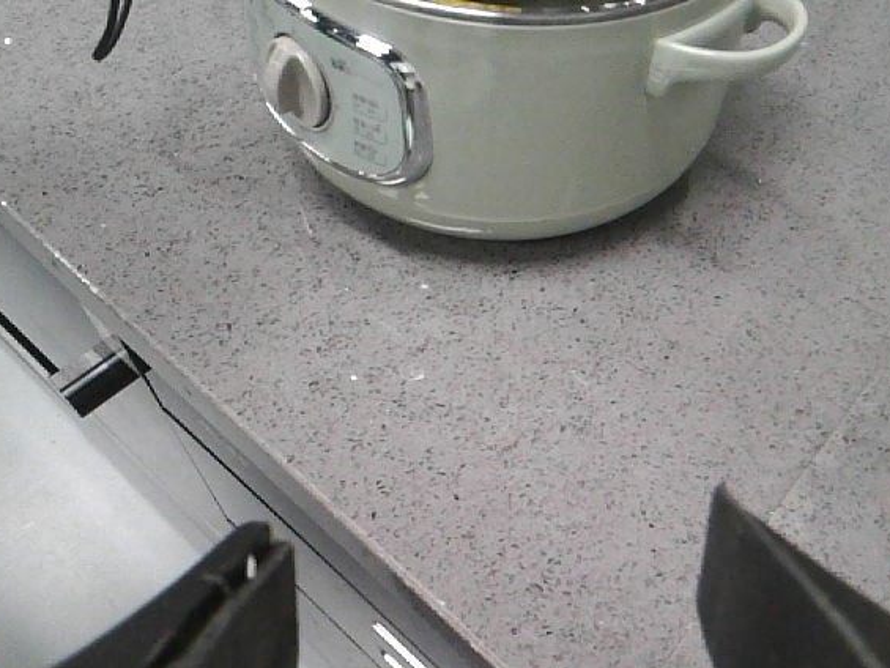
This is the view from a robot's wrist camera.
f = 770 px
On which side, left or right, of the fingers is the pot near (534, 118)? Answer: right
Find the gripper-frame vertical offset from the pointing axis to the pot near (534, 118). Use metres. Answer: up 0.051
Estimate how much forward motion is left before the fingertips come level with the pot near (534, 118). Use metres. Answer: 0.239
